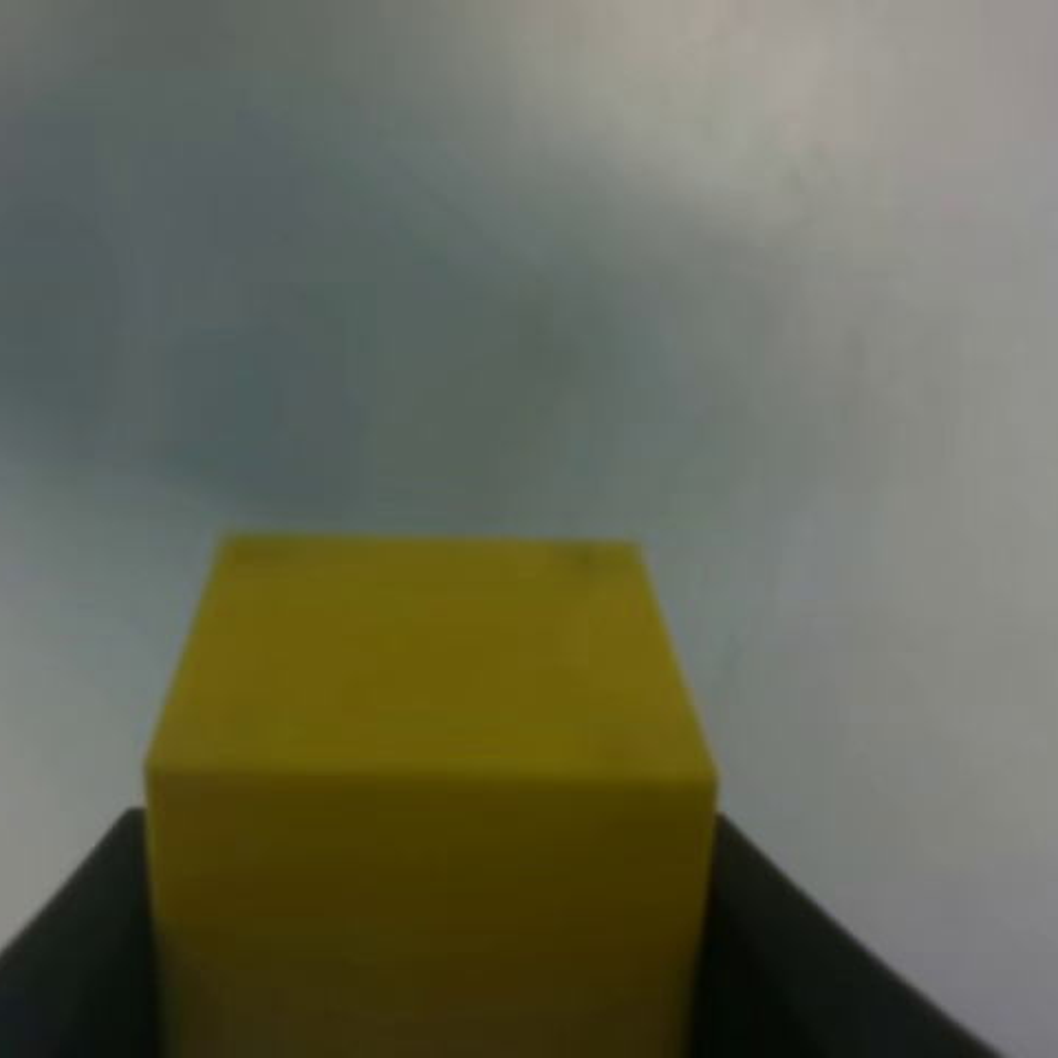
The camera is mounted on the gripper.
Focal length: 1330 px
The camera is 17.6 cm above the work surface.
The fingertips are 7.8 cm off the work surface.
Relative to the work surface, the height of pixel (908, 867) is 0.0 cm.
